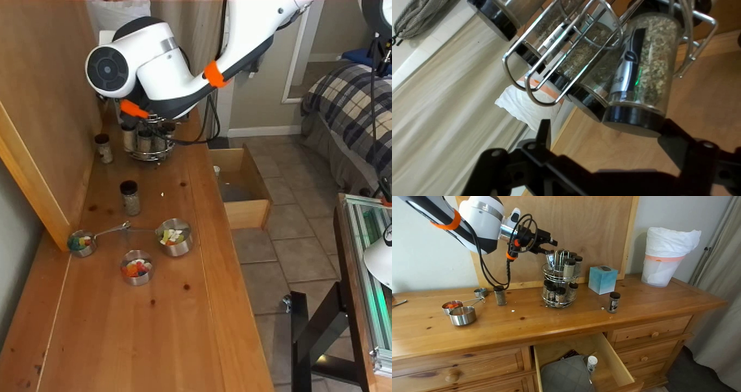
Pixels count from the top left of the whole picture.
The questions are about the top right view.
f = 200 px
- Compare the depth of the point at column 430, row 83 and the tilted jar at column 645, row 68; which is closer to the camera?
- The tilted jar at column 645, row 68 is in front.
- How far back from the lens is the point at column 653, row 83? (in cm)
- It's about 14.3 cm away.
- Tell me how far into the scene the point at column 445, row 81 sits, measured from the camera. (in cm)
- The depth is 147.3 cm.
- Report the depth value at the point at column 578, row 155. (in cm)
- The point at column 578, row 155 sits about 48.2 cm away.
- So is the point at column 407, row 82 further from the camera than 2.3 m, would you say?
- No.
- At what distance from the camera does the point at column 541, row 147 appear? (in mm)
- Its depth is about 114 mm.
